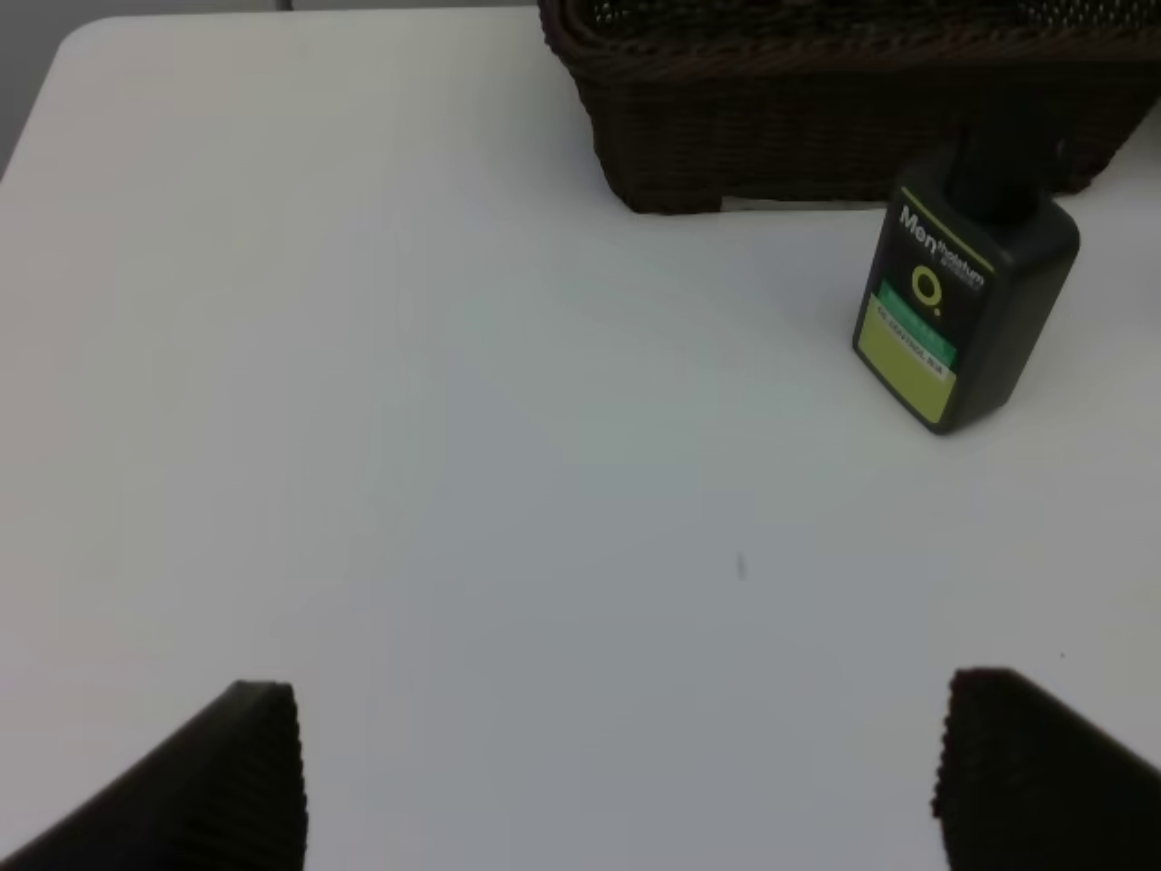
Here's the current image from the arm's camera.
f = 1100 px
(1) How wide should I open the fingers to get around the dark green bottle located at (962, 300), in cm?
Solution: 6.5 cm
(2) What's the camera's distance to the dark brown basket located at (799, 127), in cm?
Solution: 47.5 cm
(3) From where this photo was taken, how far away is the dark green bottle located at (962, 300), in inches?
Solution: 15.1 in
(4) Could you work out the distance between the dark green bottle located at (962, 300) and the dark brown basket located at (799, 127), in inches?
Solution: 5.2 in
